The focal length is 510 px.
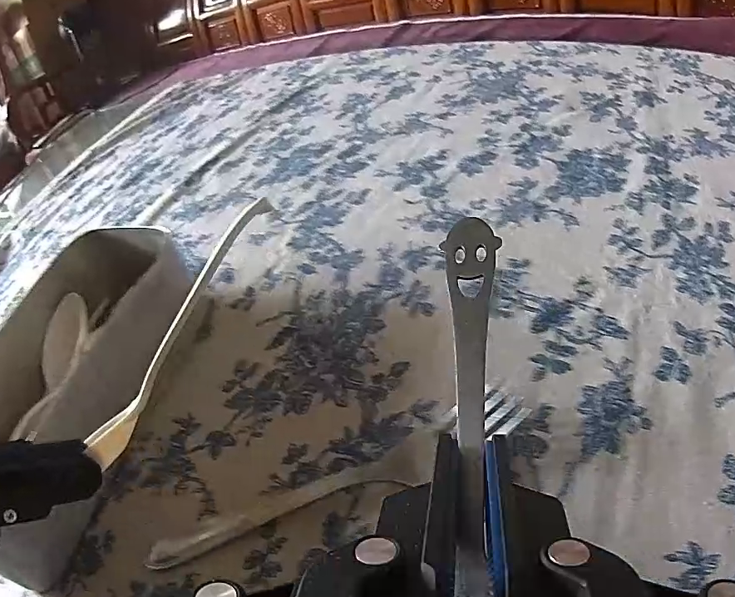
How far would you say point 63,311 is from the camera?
29.7 centimetres

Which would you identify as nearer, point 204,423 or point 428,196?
point 204,423

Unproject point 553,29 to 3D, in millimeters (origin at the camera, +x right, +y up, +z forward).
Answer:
(339, 538, 861)

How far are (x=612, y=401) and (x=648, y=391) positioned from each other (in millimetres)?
16

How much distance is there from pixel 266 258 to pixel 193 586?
0.662 ft

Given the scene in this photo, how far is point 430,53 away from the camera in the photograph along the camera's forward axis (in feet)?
1.792

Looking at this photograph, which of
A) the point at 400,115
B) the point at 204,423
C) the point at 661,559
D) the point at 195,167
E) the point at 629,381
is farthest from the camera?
the point at 195,167

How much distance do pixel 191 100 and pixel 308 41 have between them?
0.653m

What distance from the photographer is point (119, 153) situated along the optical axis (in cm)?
61.7

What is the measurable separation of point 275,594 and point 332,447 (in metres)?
0.135

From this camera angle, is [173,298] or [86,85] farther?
[86,85]

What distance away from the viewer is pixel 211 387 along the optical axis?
25.6 cm

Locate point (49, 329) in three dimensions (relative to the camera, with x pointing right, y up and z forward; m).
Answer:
(-0.215, -0.017, 0.294)

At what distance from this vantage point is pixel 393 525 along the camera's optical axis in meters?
0.087

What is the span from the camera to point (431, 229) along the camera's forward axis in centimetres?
29.7

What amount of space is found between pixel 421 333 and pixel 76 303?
0.740 ft

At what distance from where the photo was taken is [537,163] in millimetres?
319

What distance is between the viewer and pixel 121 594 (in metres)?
0.182

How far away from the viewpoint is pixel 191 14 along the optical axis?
58.45 inches

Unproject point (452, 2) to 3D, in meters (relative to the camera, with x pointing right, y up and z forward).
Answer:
(0.173, 0.725, 1.088)

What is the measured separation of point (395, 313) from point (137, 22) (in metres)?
1.956

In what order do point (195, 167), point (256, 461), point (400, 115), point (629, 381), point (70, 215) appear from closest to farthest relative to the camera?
point (629, 381) < point (256, 461) < point (400, 115) < point (195, 167) < point (70, 215)

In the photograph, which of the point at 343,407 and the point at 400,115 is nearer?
the point at 343,407
